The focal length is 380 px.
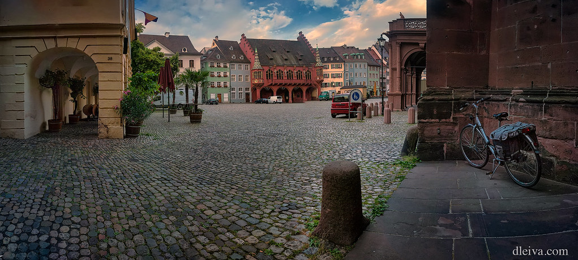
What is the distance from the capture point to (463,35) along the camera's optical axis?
749 centimetres

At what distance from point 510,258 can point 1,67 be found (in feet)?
53.3

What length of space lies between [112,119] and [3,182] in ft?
26.2

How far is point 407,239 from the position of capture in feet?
11.9

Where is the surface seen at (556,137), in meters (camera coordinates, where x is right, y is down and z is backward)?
(3.77, 0.11, -5.38)

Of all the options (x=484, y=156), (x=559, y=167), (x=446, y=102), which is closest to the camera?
(x=559, y=167)

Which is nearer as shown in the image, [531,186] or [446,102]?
[531,186]

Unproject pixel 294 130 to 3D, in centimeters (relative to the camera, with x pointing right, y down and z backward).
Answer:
(22, 0, -1681)

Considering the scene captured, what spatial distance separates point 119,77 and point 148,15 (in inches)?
450

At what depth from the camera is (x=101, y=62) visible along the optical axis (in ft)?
45.3

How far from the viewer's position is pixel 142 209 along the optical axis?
497 cm

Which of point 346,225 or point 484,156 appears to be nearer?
point 346,225

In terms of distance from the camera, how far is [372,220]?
4206 millimetres

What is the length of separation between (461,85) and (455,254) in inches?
203

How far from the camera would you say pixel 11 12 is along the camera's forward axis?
1353 centimetres

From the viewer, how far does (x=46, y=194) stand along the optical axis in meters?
5.54

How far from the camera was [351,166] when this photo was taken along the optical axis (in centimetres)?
380

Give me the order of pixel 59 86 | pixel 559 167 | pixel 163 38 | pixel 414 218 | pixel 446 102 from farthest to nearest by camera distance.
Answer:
pixel 163 38 > pixel 59 86 > pixel 446 102 > pixel 559 167 > pixel 414 218

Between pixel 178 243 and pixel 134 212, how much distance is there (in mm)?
1256

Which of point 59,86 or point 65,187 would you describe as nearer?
point 65,187

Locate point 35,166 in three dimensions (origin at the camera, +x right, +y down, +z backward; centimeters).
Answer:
(-514, 75, -775)

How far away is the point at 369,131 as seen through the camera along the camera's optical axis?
15.4 m

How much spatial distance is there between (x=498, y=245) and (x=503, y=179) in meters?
2.53
